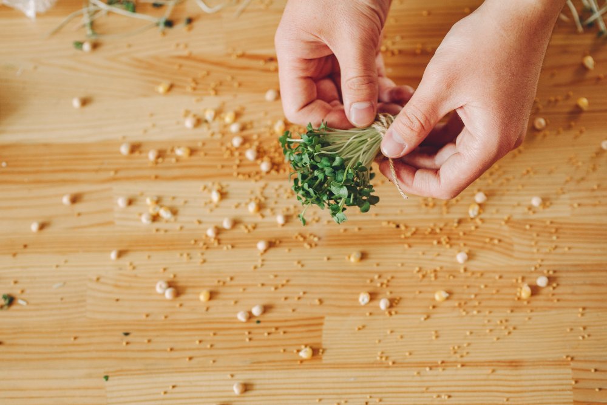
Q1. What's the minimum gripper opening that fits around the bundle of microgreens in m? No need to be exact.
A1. Roughly 0.06 m.

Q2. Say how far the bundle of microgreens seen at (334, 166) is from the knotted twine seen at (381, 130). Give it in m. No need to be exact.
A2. ~0.04 m

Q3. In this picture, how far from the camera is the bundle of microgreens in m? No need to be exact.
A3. That's 0.35 m.

